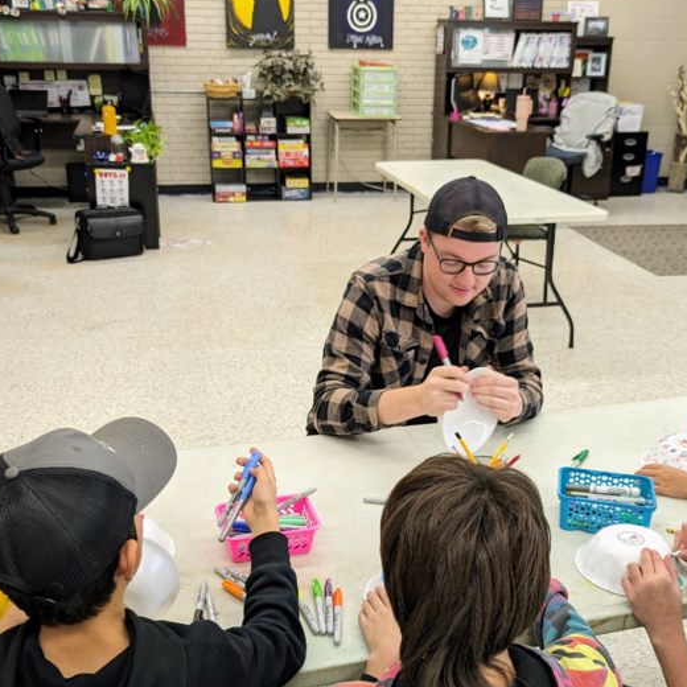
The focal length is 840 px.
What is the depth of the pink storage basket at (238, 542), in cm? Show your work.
Edges: (224, 540), (320, 525)
Actual span across the view ≈ 16.7 cm
Span in the image = √((320 - 224)² + (540 - 525)²) = 97 px
Distance = focal length · actual span / span in the image = 840 · 16.7 / 97 = 144.6 cm
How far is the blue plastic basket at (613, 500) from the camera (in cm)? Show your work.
Edges: (557, 495), (656, 507)
Actual span across the view ≈ 18.2 cm
Span in the image = √((656 - 557)² + (507 - 495)²) = 100 px
Distance = focal length · actual span / span in the image = 840 · 18.2 / 100 = 152.9 cm
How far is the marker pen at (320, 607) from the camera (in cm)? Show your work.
Edges: (316, 578), (323, 635)
Actual span across the view ≈ 8.9 cm
Span in the image = √((323 - 316)² + (635 - 578)²) = 57 px
Distance = focal length · actual span / span in the image = 840 · 8.9 / 57 = 131.2 cm
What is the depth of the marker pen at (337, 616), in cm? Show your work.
Edges: (338, 586), (337, 646)
Actual span across the view ≈ 9.3 cm
Span in the image = √((338 - 337)² + (646 - 586)²) = 60 px
Distance = focal length · actual span / span in the image = 840 · 9.3 / 60 = 130.2 cm
